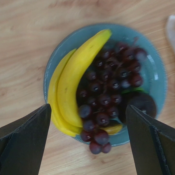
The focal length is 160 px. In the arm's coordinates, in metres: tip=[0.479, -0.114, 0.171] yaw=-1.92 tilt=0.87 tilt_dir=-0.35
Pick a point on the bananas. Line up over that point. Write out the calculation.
Bananas: pixel (75, 78)
Where the gripper would land: (88, 101)
Error right in the image ≈ -0.018 m
Error up in the image ≈ 0.033 m
Image right, in the arm's axes = (cos(yaw), sin(yaw)) = (cos(-1.92), sin(-1.92)) = (-0.342, -0.940)
Image up, in the arm's axes = (-sin(yaw), cos(yaw)) = (0.940, -0.342)
Move = error right × image right + error up × image up = -0.018 × (-0.342, -0.940) + 0.033 × (0.940, -0.342) = (0.037, 0.006) m
Goal = tip + move = (0.479, -0.114) + (0.037, 0.006) = (0.516, -0.108) m
Length of the move = √(0.037² + 0.006²) = 0.037 m
Lined up to begin with (within 0.02 m)? 0.037 ≥ 0.02, so no
